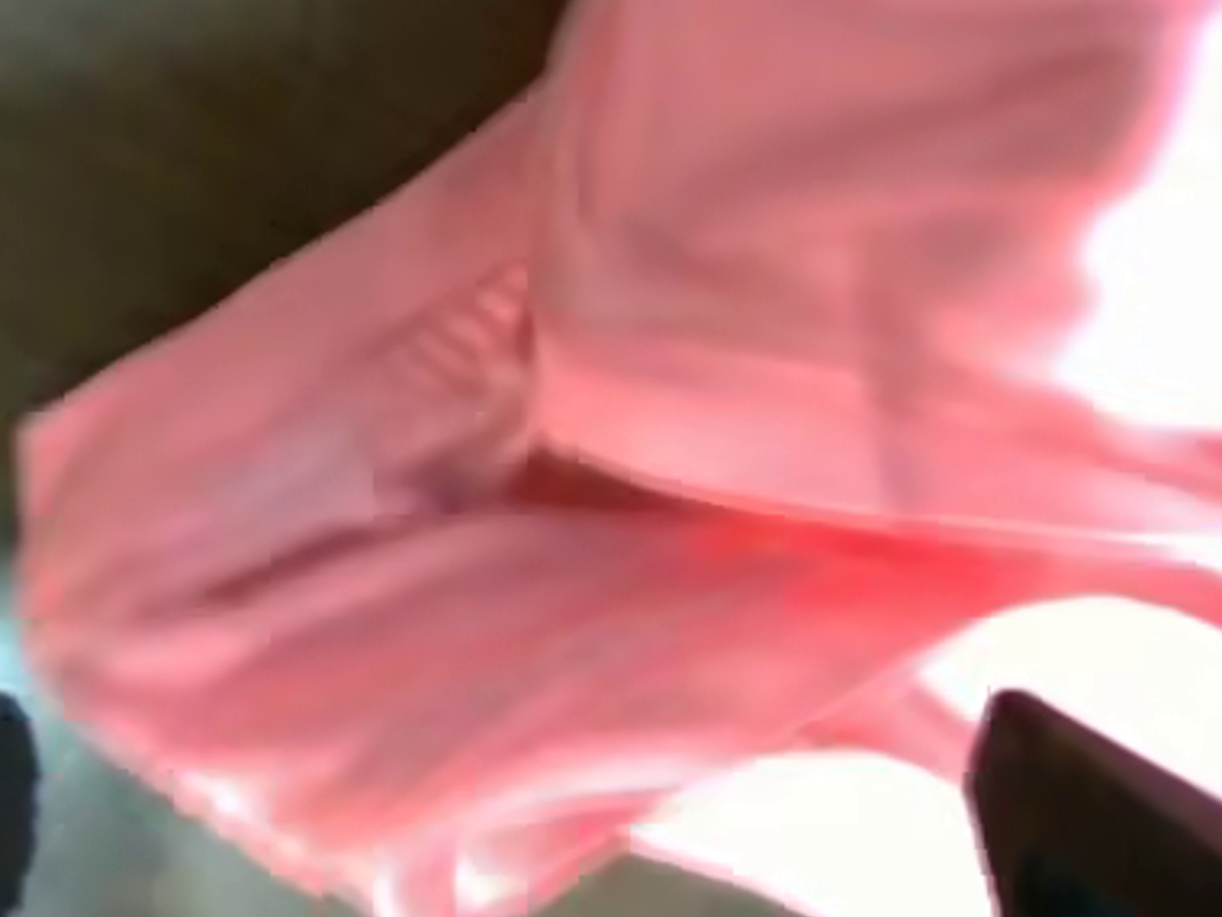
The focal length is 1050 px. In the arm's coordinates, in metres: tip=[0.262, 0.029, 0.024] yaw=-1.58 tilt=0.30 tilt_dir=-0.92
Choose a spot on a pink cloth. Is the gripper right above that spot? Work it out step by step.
Pink cloth: at (959, 246)
Going straight down, the gripper lands at: (445, 666)
Gap right in the image: about 0.054 m
Gap up in the image: about 0.042 m
Image right, in the arm's axes = (cos(yaw), sin(yaw)) = (cos(-1.58), sin(-1.58)) = (-0.009, -1.000)
Image up, in the arm's axes = (-sin(yaw), cos(yaw)) = (1.000, -0.009)
Move = gap right * image right + gap up * image up = 0.054 * (-0.009, -1.000) + 0.042 * (1.000, -0.009) = (0.042, -0.054) m
Target = tip + move = (0.262, 0.029) + (0.042, -0.054) = (0.304, -0.025) m
Distance to move = sqrt(0.042^2 + (-0.054)^2) = 0.068 m
Lined up (within 0.02 m)? 0.068 >= 0.02, so no
